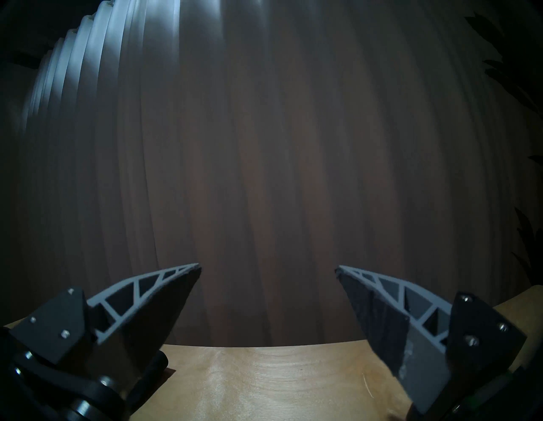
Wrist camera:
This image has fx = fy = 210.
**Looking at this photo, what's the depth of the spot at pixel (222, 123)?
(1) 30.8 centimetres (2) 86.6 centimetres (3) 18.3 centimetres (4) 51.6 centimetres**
(2)

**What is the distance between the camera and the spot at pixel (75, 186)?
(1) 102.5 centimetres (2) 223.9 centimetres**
(1)

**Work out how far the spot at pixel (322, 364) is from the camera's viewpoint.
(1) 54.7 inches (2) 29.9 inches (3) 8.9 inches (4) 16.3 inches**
(3)

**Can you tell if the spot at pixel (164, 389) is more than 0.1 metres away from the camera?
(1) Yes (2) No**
(1)

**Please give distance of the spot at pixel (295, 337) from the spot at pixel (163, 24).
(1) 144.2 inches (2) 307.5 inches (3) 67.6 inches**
(3)

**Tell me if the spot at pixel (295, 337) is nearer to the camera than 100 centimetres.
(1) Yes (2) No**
(1)

